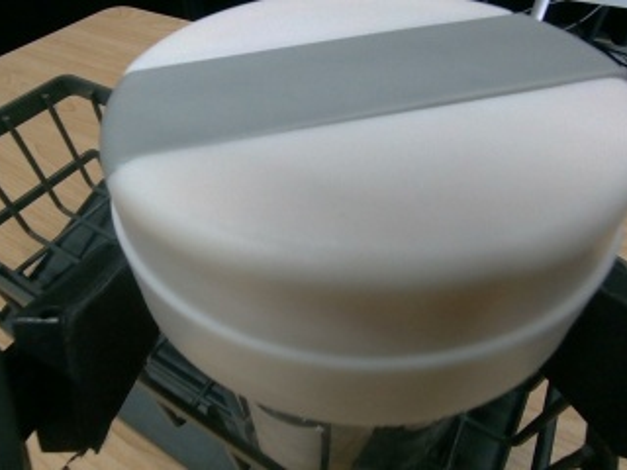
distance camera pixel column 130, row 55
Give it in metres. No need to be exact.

~0.43 m

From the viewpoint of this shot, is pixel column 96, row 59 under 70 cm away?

yep

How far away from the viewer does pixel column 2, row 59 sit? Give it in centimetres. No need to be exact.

~43 cm

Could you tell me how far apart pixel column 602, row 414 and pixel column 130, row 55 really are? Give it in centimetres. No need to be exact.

~48 cm

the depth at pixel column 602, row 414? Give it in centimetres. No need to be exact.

~7 cm

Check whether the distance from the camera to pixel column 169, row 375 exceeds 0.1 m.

yep

